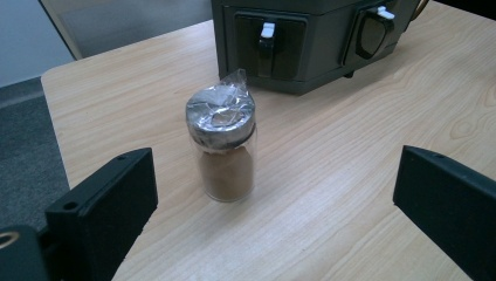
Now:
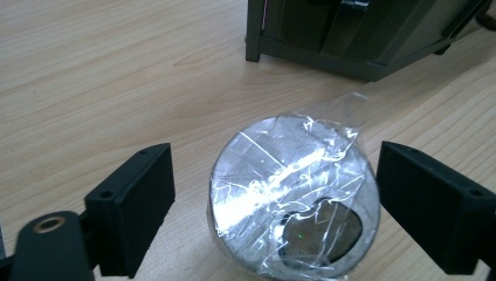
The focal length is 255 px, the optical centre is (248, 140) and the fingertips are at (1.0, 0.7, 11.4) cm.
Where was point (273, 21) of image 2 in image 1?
[232, 62]
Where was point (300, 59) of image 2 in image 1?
[254, 83]
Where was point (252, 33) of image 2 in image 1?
[221, 70]
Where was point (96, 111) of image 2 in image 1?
[125, 120]
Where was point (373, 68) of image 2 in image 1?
[298, 83]
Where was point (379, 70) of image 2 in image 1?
[301, 85]
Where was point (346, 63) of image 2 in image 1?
[282, 81]
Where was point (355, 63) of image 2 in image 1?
[285, 82]
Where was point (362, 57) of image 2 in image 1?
[286, 77]
